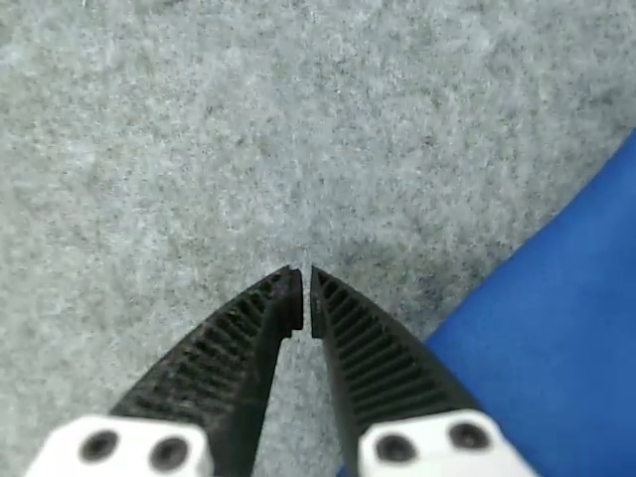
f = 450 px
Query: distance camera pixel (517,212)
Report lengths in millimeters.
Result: 146 mm
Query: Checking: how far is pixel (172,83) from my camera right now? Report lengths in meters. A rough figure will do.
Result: 0.16 m
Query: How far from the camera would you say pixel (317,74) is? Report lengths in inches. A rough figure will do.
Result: 6 in
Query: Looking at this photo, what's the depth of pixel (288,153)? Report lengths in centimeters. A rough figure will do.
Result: 15 cm
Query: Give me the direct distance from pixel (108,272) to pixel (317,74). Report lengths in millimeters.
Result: 96 mm
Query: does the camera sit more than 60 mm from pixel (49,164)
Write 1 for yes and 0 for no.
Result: 1
